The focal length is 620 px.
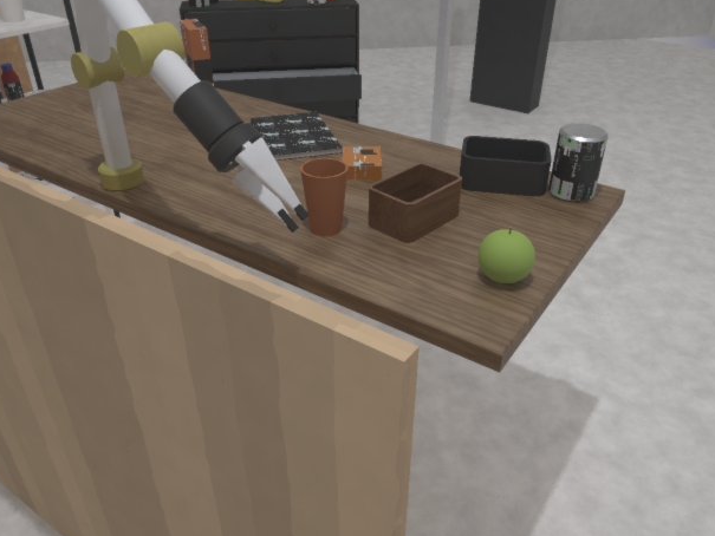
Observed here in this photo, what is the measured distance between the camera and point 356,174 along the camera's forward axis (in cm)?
107.3

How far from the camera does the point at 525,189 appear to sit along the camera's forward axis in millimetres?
1023

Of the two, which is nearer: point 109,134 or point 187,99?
point 187,99

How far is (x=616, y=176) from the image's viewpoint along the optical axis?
2687 mm

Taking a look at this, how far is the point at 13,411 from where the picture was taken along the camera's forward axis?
1.049m

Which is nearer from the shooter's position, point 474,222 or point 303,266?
point 303,266

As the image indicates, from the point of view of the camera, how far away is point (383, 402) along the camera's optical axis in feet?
1.524

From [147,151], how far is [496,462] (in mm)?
998

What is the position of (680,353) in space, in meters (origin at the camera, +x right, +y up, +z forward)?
(0.894, -0.237, 1.721)

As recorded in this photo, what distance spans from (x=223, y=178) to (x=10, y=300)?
396 mm

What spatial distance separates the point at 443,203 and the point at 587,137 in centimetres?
25.0

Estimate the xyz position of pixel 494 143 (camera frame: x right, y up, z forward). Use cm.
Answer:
(24.0, 21.8, 109.0)

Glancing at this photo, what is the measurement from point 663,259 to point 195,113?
1881mm

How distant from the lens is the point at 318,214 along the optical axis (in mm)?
893

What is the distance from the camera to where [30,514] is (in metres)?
1.300

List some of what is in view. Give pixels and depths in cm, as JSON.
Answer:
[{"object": "box", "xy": [363, 162], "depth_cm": 107.4}, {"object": "can", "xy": [577, 162], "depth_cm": 96.9}, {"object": "bin", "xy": [505, 171], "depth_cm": 101.3}]

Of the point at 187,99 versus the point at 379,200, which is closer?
the point at 187,99

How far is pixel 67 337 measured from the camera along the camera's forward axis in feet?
2.501
